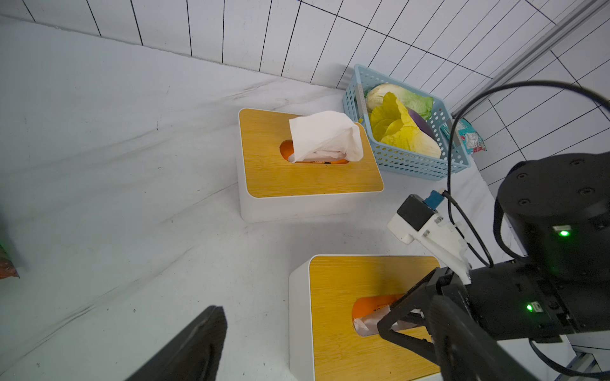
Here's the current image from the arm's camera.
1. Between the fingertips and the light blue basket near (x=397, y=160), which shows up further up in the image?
the light blue basket near (x=397, y=160)
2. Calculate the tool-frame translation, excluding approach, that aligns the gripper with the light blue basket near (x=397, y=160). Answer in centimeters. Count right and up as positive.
17.3, -6.3
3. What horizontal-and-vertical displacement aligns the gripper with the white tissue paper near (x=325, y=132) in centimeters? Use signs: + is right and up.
1.2, 3.0
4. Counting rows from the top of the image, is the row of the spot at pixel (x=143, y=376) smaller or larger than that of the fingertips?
larger
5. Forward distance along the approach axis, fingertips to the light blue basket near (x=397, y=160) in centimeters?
37.1
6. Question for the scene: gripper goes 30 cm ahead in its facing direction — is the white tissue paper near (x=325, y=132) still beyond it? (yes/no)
no
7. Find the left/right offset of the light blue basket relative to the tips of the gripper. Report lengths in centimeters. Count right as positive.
17.3
